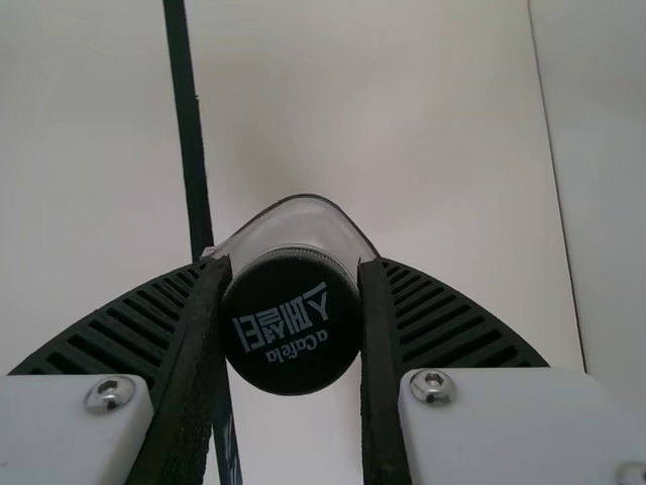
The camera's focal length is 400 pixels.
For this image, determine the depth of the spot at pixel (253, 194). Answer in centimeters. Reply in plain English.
Somewhere near 33.4 cm.
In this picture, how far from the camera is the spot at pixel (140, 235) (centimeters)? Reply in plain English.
That's 32.9 cm.
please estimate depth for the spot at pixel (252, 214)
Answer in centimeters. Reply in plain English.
About 33.3 cm from the camera.
